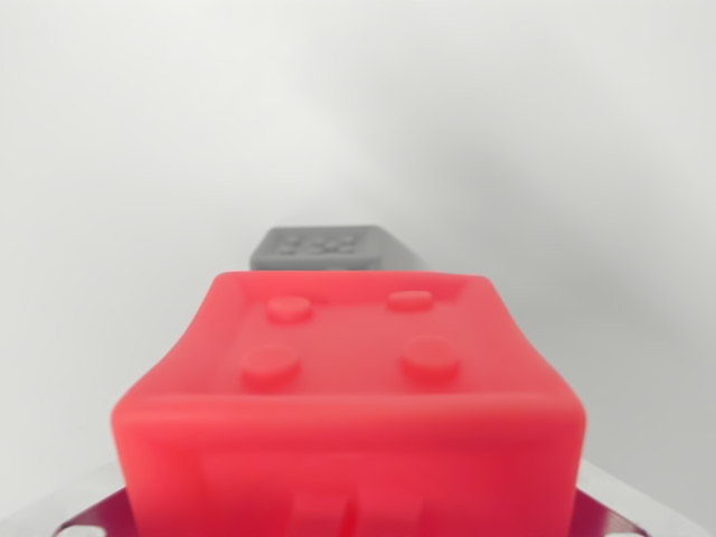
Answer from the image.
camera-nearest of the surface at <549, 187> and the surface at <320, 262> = The surface at <320, 262>
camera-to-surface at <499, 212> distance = 28 centimeters
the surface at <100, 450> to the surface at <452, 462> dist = 30 centimeters
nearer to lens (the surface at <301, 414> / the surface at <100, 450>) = The surface at <301, 414>
